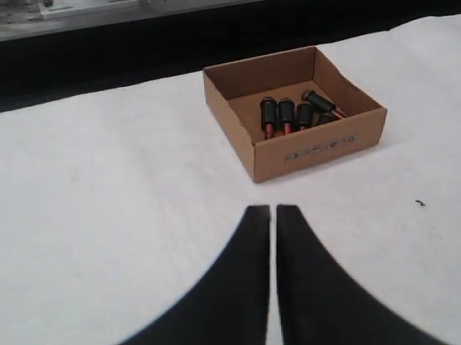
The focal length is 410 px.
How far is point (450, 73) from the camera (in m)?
0.555
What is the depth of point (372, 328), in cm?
6.2
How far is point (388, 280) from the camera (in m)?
0.325
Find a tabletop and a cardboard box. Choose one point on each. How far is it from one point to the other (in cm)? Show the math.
Tabletop: pixel (110, 195), depth ≈ 38.3 cm
Cardboard box: pixel (311, 149), depth ≈ 39.7 cm
Offset in the image plane ≈ 19.2 cm
Depth offset = 39.7 - 38.3 = 1.4 cm
Total distance = √(offset in the image plane² + depth offset²) = √(19.2² + 1.4²) = 19.3 cm
